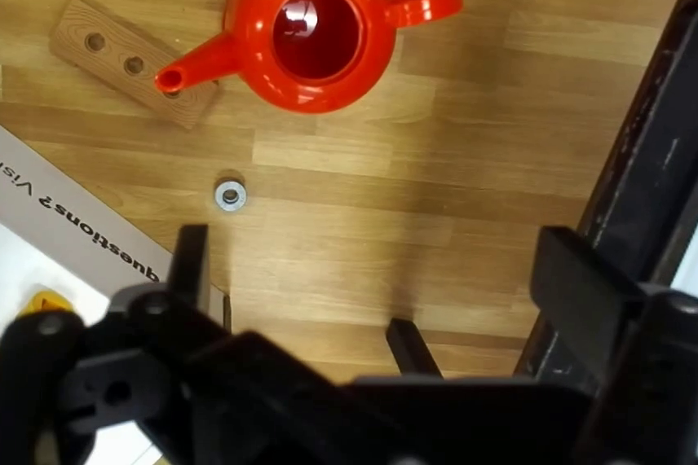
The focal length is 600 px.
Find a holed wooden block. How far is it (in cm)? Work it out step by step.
Position in the image: (116, 53)
Edge pixels: (59, 19), (209, 107)
Apparent size = √((209 - 59)² + (107 - 19)²) = 174 px
Physical size ≈ 11.6 cm
Distance = focal length · physical size / apparent size = 600 · 11.6 / 174 = 40.0 cm
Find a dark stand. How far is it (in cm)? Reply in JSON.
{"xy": [654, 147], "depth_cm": 23.8}
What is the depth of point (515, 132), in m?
0.45
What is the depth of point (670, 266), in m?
0.25
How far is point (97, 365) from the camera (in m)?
0.11
